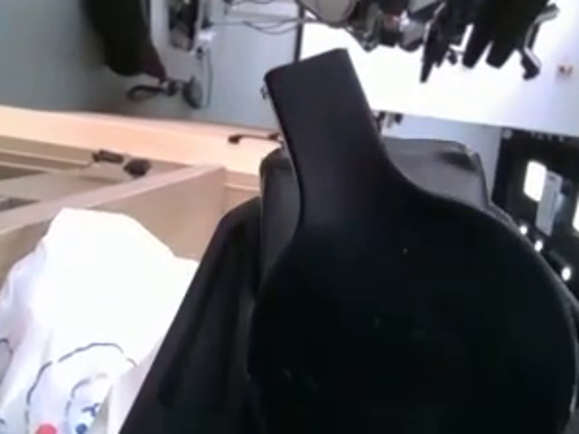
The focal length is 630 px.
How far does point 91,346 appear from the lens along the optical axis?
316 millimetres

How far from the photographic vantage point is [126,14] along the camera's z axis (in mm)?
1788

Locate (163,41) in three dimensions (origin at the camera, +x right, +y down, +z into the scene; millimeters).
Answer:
(-369, -517, 1894)

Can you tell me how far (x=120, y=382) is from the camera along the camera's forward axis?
30.9 cm

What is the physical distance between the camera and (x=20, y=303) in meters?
0.321

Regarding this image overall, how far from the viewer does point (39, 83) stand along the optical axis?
1.680 m

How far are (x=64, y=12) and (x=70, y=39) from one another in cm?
8.1

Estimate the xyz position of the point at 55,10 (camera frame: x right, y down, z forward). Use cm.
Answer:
(-61.0, -53.9, 169.1)

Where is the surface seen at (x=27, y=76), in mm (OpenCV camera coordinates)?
(-656, -355, 1622)

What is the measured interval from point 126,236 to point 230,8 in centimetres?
279.0

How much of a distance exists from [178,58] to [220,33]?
3.662 ft

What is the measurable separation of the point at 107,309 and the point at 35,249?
5.0 centimetres

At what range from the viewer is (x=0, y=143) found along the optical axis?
84.0cm

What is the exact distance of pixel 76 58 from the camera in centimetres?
184.9

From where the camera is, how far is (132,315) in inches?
13.55

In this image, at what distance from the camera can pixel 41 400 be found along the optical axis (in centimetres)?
30.2
